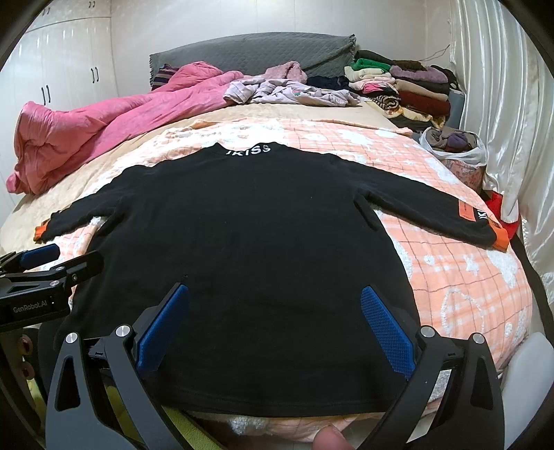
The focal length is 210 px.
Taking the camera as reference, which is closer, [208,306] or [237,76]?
[208,306]

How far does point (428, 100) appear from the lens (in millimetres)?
1151

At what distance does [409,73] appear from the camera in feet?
3.732

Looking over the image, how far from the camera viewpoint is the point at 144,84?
5.911 feet

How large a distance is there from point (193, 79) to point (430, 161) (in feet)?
5.902

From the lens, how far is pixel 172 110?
819 millimetres

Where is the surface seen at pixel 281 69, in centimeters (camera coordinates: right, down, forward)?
(4.9, -133.8, 143.0)

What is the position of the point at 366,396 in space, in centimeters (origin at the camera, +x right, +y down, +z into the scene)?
(7.3, 13.5, 11.8)

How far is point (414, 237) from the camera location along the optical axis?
0.811 ft

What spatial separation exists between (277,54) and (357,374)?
2250mm

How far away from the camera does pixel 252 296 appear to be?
19.3 centimetres

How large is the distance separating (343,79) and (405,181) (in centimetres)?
177.1

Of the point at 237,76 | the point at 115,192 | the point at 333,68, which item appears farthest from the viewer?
the point at 333,68

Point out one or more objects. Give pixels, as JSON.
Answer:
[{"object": "curtain", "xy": [502, 104]}, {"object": "peach checked blanket", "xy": [461, 277]}]

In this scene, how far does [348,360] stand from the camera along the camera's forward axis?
0.145 m

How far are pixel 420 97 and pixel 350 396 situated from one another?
1919 millimetres

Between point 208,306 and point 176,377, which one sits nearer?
point 176,377

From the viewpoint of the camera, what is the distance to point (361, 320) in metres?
0.170
